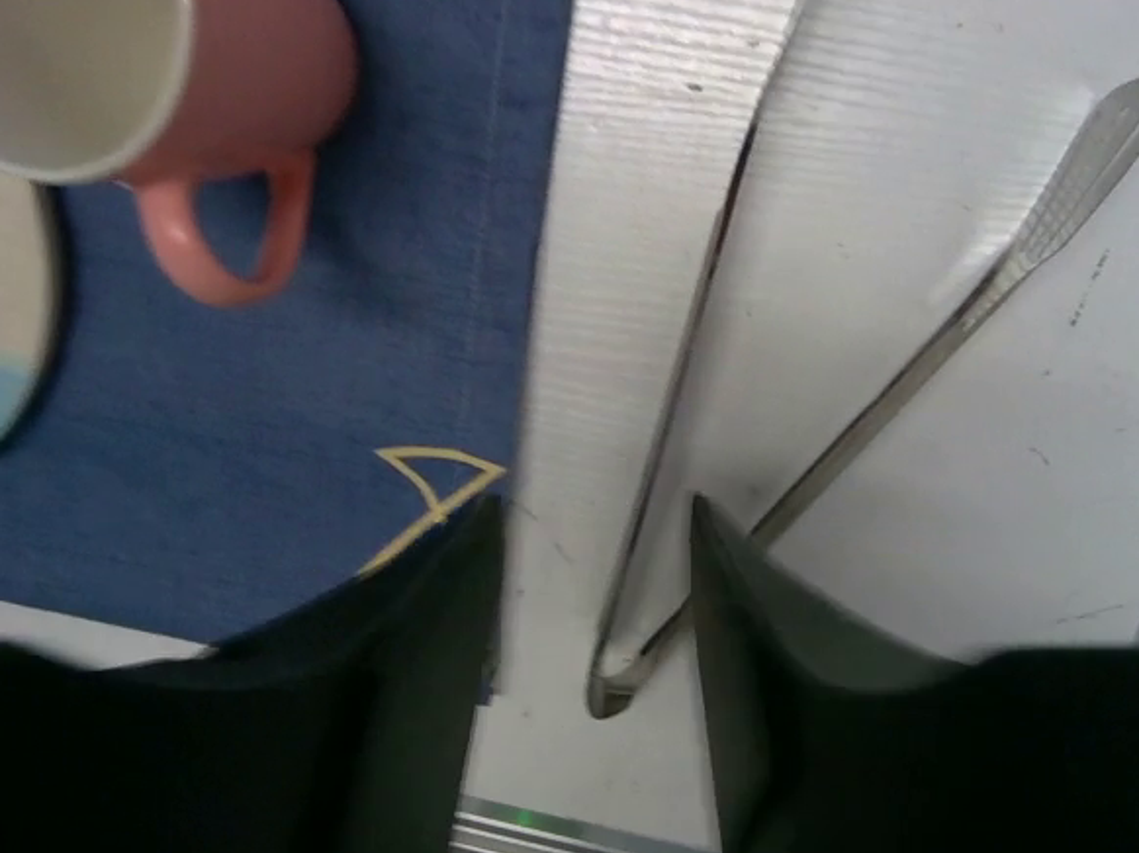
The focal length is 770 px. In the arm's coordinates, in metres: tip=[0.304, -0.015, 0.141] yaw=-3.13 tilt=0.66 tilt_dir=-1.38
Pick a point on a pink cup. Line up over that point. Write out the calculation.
Pink cup: at (227, 30)
Going straight down, the gripper lands at: (658, 384)
Gap right in the picture ≈ -0.092 m
Gap up in the picture ≈ 0.098 m
Picture right, in the arm's axes = (cos(yaw), sin(yaw)) = (cos(-3.13), sin(-3.13)) = (-1.000, -0.012)
Picture up, in the arm's axes = (-sin(yaw), cos(yaw)) = (0.012, -1.000)
Move = gap right × picture right + gap up × picture up = -0.092 × (-1.000, -0.012) + 0.098 × (0.012, -1.000) = (0.093, -0.097) m
New position = tip + move = (0.304, -0.015) + (0.093, -0.097) = (0.397, -0.112) m
Length of the move = √(0.093² + (-0.097)²) = 0.134 m
Lined up already (within 0.02 m)? 0.134 ≥ 0.02, so no
